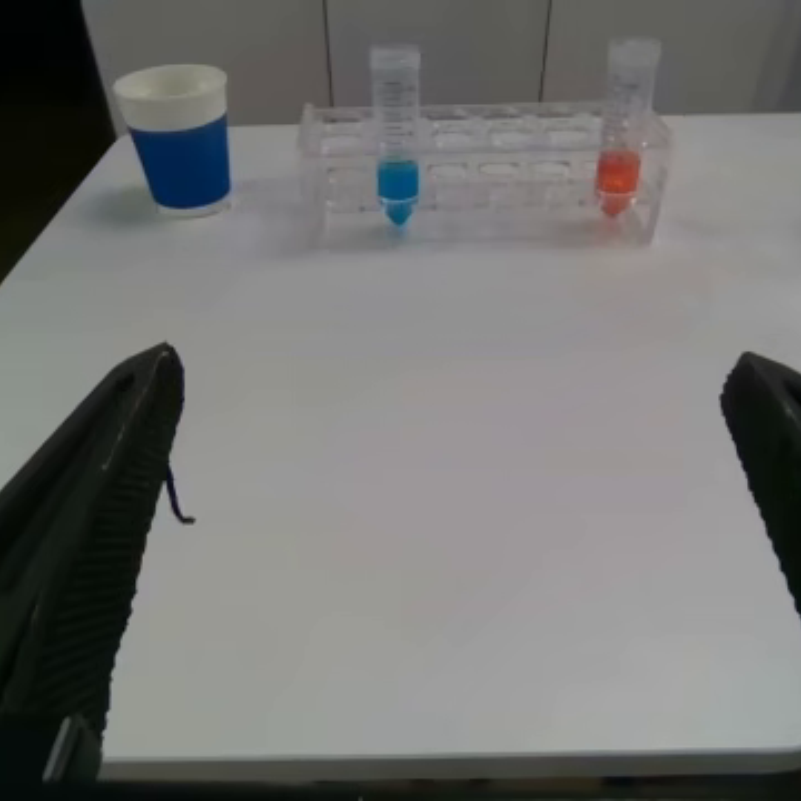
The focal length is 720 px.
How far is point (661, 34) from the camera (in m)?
1.152
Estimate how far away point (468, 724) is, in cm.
24.8
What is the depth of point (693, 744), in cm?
24.0
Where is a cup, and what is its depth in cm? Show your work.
Position in the image: (188, 190)
Edge pixels: (169, 65), (175, 214)
Size in pixels = √((175 - 169)² + (214 - 65)²) = 149 px
Real size ≈ 10.7 cm
Distance = focal length × real size / size in pixels = 720 × 10.7 / 149 = 51.7 cm
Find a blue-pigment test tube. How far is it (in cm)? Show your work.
Position in the image: (394, 58)
Edge pixels: (394, 45), (394, 223)
Size in pixels = 223 - 45 = 178 px
Real size ≈ 10.9 cm
Distance = focal length × real size / size in pixels = 720 × 10.9 / 178 = 44.1 cm
